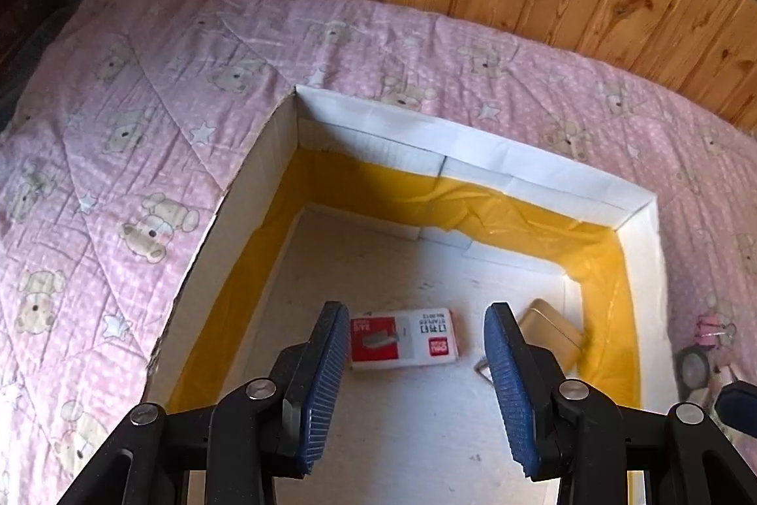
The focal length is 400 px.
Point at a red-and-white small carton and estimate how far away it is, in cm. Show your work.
Pixel: (416, 336)
Endpoints: (400, 311), (405, 366)
Apparent size = √((405 − 400)² + (366 − 311)²) = 55 px
True size ≈ 3.6 cm
Depth = focal length × true size ÷ apparent size = 400 × 3.6 ÷ 55 = 26.2 cm
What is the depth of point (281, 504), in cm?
18.7
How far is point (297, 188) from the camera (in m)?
0.263
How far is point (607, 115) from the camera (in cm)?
43.7
